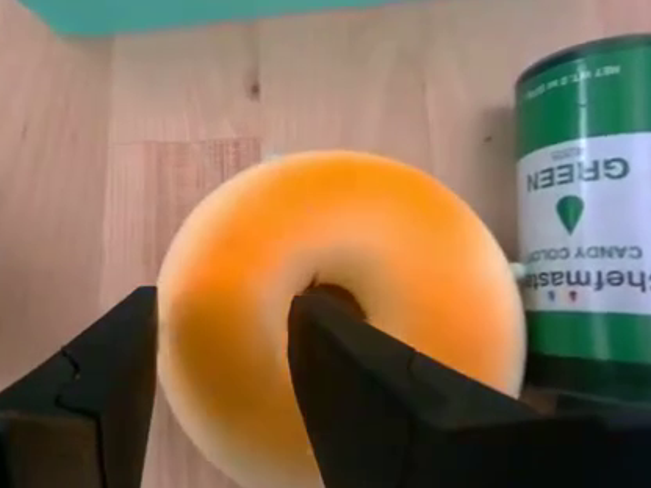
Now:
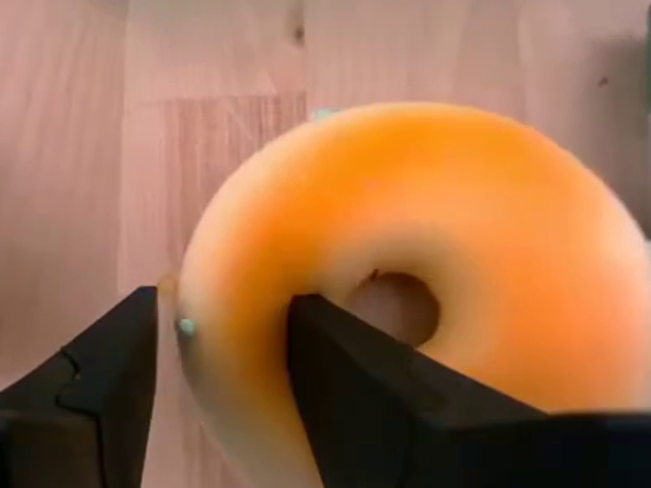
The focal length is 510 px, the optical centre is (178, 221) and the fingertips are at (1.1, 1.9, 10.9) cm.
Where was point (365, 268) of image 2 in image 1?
[301, 281]
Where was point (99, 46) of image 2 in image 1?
[87, 93]
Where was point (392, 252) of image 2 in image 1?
[328, 267]
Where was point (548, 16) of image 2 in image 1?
[448, 86]
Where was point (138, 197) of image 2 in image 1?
[118, 222]
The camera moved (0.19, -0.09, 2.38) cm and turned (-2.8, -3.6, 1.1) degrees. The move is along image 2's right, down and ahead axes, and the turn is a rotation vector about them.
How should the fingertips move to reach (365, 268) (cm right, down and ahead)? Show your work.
Match in image 1: (301, 281)
Lens distortion: small
With the camera's turn undone = (301, 281) rotated by (2.8, 3.6, -1.1) degrees = (336, 254)
Shift in x = 336 - 365 = -29 px
Pixels from centre = 336 - 178 = 158 px
Depth = (focal length * move right - pixels from centre * move ahead) / shift = (510 * 0.19 - 158 * 2.38) / (-29) = (96.9 - 376.04) / (-29) = -279.14 / (-29) = 9.6 cm
Right of the camera = (x - centre x) * depth / focal length = (365 - 178) * 9.6 / 510 = 3.5 cm
Down from the camera = (y - centre y) * depth / focal length = (268 - 221) * 9.6 / 510 = 0.9 cm
Offset = (right, down, depth) - fingertips = (3.5, 0.9, 9.6) - (1.1, 1.9, 10.9) = (2.4, -1.0, -1.3) cm
Would the fingertips close on that exact spot? maybe
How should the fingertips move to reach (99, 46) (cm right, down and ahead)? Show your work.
Match in image 1: (87, 93)
Lens distortion: small
With the camera's turn undone = (87, 93) rotated by (2.8, 3.6, -1.1) degrees = (116, 69)
Shift in y = 69 - 46 = 23 px
Pixels from centre = 69 - 221 = -152 px
Depth = (focal length * move down - pixels from centre * move ahead) / shift = (510 * (-0.09) - (-152) * 2.38) / 23 = (-45.9 - (-361.76)) / 23 = 315.86 / 23 = 13.7 cm
Right of the camera = (x - centre x) * depth / focal length = (99 - 178) * 13.7 / 510 = -2.1 cm
Down from the camera = (y - centre y) * depth / focal length = (46 - 221) * 13.7 / 510 = -4.7 cm
Offset = (right, down, depth) - fingertips = (-2.1, -4.7, 13.7) - (1.1, 1.9, 10.9) = (-3.2, -6.6, 2.8) cm
Would the fingertips close on that exact spot? no
